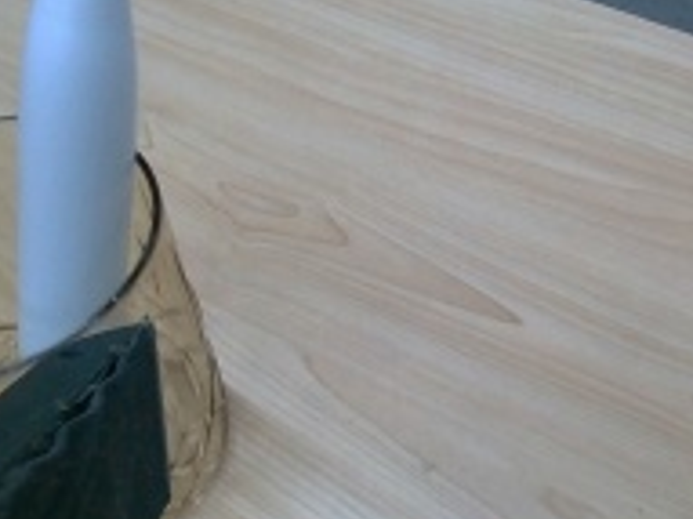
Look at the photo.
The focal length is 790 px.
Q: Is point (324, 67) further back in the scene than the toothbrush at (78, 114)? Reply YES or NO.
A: YES
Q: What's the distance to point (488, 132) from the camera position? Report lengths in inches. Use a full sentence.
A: The z-distance from the camera to point (488, 132) is 13.1 in.
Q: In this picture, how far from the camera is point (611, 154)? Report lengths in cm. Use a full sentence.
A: Seen from the camera, point (611, 154) lies at a depth of 31.9 cm.
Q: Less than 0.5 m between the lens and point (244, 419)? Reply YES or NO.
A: YES
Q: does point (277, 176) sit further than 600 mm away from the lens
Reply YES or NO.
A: NO
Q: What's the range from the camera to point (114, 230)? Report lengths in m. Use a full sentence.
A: The distance from the camera to point (114, 230) is 0.187 m.
